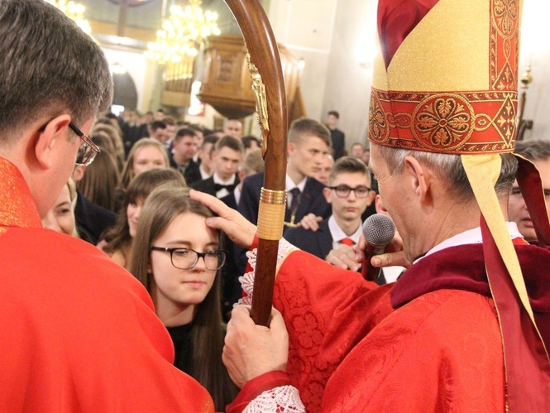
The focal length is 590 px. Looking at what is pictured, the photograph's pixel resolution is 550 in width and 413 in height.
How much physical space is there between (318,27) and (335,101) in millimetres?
2006

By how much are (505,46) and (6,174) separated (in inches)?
49.4

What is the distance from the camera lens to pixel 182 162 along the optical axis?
8.19m

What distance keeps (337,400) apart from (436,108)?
0.78 meters

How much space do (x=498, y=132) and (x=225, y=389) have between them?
5.09ft

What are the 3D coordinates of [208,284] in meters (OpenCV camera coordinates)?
(-0.29, 0.34, 2.59)

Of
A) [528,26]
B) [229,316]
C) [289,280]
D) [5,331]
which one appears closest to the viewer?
[5,331]

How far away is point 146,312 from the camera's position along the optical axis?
1.27 meters

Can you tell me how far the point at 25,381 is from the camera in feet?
3.68

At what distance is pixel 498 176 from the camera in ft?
4.95

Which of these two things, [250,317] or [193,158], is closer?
[250,317]

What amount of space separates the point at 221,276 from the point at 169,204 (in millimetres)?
498

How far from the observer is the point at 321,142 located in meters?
5.34

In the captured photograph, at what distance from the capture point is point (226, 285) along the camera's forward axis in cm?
382

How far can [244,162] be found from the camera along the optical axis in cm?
655

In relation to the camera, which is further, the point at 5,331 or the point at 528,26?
the point at 528,26

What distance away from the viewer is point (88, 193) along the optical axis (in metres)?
4.71

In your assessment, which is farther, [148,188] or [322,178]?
[322,178]

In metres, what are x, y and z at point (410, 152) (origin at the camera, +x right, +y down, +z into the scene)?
(0.37, -0.14, 1.59)

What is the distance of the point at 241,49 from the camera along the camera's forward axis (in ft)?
40.6

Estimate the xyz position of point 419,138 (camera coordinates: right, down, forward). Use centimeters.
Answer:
(38, -18, 156)

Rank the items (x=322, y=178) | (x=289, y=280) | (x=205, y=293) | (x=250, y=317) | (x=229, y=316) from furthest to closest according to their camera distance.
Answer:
(x=322, y=178), (x=229, y=316), (x=205, y=293), (x=289, y=280), (x=250, y=317)

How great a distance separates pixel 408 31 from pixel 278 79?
0.38m
